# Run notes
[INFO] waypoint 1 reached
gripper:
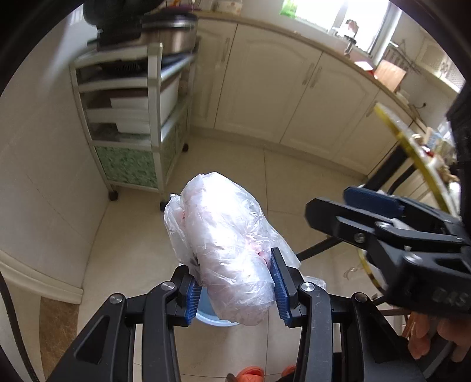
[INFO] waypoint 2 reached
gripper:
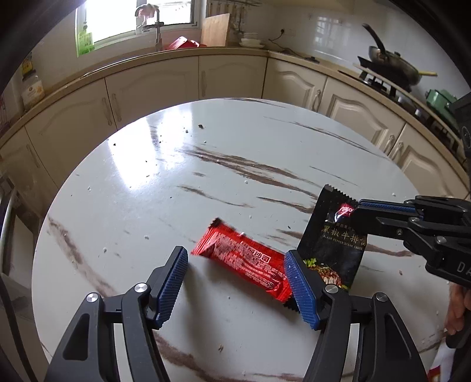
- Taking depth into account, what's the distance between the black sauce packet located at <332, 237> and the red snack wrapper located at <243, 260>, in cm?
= 6.7
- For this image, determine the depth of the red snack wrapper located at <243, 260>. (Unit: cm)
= 12.8
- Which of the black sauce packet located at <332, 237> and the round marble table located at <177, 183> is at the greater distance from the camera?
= round marble table
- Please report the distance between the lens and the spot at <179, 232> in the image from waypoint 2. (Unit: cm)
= 15.5
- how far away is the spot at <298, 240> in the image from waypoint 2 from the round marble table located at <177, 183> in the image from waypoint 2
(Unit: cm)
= 13.4
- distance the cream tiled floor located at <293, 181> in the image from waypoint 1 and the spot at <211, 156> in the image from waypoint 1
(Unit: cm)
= 54.5
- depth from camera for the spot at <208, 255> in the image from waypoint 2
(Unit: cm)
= 13.5
